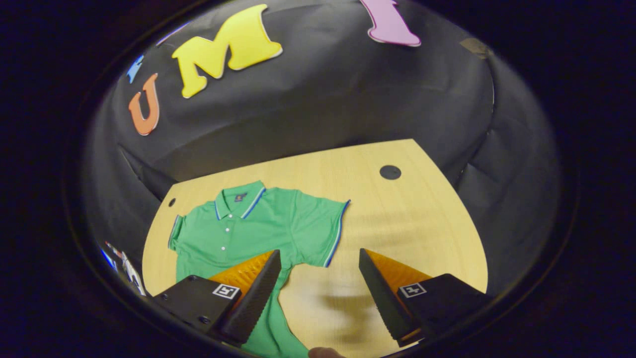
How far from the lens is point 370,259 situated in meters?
0.11

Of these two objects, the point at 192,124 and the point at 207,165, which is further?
the point at 207,165

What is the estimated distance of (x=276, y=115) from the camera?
0.39 metres

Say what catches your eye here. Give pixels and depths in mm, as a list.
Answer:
- shirt (258, 219): 341 mm

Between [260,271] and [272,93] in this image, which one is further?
[272,93]

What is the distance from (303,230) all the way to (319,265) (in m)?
0.09

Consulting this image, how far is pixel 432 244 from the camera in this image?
0.21m

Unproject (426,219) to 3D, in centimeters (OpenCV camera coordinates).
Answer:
(21.2, 8.2, 25.5)

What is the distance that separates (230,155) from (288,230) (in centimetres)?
37.8

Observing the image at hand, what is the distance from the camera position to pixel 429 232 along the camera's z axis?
233 millimetres

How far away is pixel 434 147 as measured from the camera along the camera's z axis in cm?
45.6

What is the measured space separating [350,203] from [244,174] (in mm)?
370

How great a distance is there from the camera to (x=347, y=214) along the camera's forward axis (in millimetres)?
311

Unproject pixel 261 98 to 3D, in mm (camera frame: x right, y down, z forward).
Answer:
(-150, -252, 347)

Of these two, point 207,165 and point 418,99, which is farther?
point 207,165

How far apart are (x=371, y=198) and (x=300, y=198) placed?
16.0 centimetres

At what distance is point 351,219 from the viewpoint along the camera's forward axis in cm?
30.1

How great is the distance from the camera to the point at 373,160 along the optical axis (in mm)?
418
